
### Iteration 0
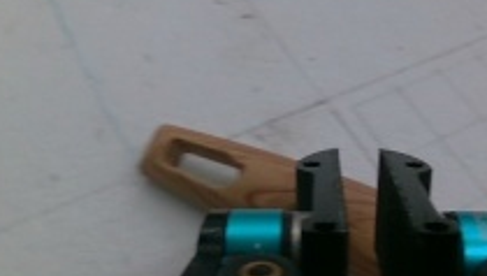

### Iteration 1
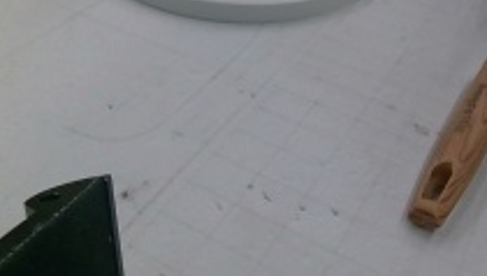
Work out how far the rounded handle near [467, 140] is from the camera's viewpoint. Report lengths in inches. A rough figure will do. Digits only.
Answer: 9
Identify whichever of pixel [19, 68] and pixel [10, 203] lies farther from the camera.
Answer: pixel [19, 68]
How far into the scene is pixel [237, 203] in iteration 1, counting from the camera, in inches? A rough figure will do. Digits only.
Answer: 9
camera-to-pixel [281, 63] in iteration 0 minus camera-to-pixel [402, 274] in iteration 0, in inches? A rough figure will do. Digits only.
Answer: 4
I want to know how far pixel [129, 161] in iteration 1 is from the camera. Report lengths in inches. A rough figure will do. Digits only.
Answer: 9
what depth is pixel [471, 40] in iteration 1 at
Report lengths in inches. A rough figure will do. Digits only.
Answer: 12
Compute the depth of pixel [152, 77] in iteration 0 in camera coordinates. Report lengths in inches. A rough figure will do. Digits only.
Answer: 7
